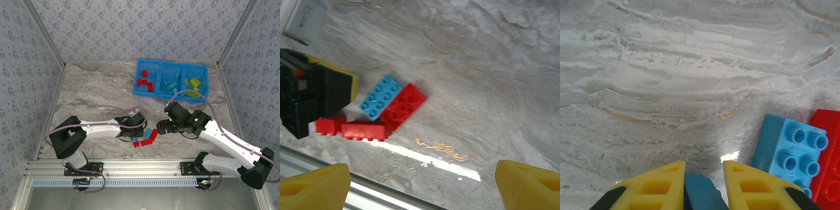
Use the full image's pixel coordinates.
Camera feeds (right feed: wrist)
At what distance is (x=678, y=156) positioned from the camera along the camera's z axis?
4.08 inches

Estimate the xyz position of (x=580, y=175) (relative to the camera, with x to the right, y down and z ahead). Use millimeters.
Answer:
(-66, 38, 92)

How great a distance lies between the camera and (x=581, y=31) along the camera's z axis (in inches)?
3.39

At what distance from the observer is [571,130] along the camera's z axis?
8.9 centimetres

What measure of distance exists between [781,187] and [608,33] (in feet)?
0.350

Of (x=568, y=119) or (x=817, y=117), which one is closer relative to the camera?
(x=568, y=119)

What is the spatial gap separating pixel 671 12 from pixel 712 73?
41mm

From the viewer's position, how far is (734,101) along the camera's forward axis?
0.357ft

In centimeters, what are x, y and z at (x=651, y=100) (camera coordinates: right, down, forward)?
(-2.9, -0.3, 9.7)

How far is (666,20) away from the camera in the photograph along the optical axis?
0.312ft

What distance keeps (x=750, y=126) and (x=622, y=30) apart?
94 mm

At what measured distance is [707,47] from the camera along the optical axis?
0.102m

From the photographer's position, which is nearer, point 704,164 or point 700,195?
point 700,195

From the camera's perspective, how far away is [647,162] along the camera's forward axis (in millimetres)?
100

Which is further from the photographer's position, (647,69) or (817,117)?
(817,117)

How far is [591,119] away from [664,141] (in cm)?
4.1

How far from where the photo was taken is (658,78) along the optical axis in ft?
0.318

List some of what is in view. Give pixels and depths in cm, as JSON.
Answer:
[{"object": "red brick", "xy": [829, 162], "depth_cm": 10.5}, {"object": "light blue brick", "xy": [787, 153], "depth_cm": 9.8}]
